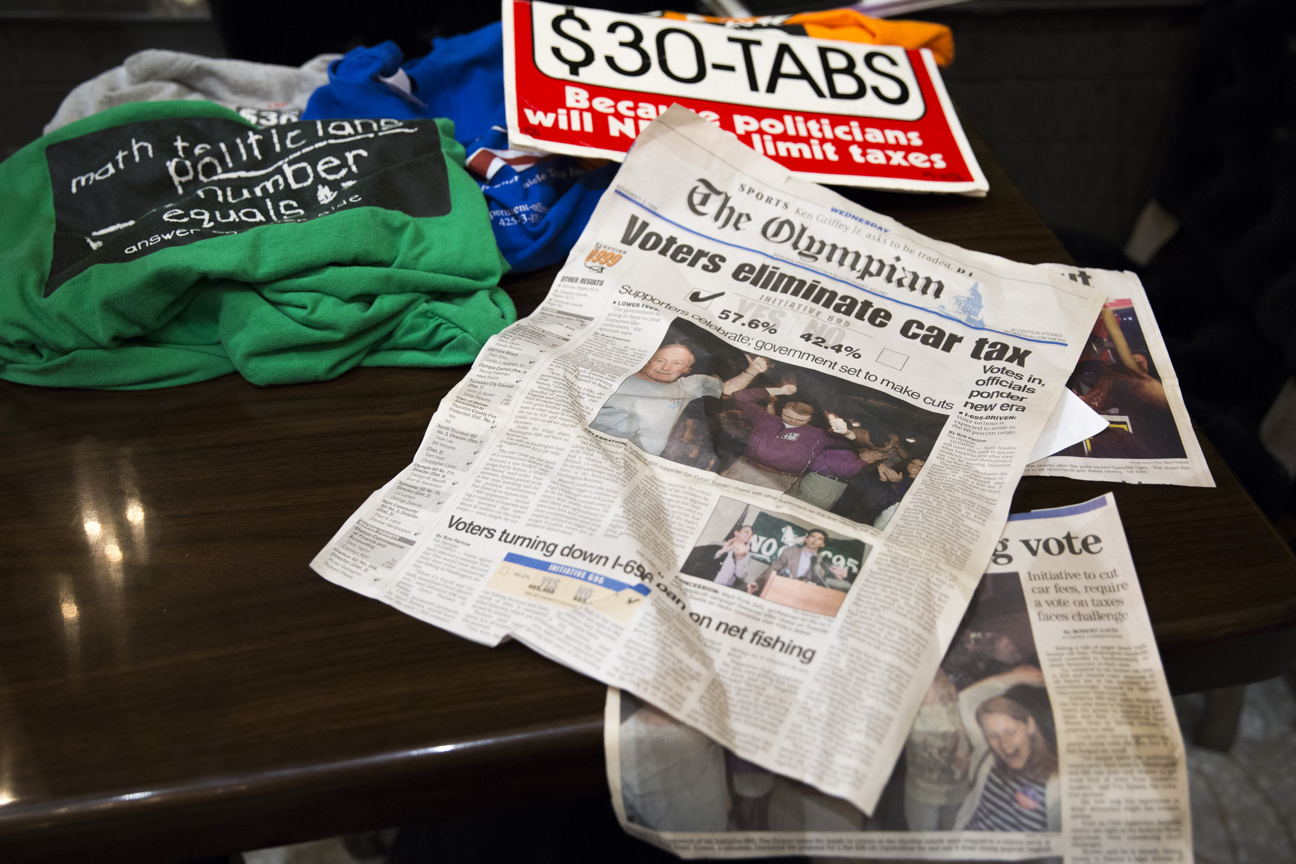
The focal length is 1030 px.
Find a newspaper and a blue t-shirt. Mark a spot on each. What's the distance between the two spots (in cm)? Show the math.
Newspaper: pixel (732, 456), depth ≈ 65.0 cm
Blue t-shirt: pixel (478, 121), depth ≈ 88.8 cm
Difference in the image plane ≈ 34.5 cm
Depth difference = 88.8 - 65.0 = 23.8 cm
Total distance = √(difference in the image plane² + depth difference²) = √(34.5² + 23.8²) = 41.9 cm
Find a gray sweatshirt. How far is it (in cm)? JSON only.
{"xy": [198, 84], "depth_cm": 94.6}
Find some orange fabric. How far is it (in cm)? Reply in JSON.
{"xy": [855, 28], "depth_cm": 97.0}
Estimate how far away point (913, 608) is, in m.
0.57
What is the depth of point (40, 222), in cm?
73.7
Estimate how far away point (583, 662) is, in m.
0.55
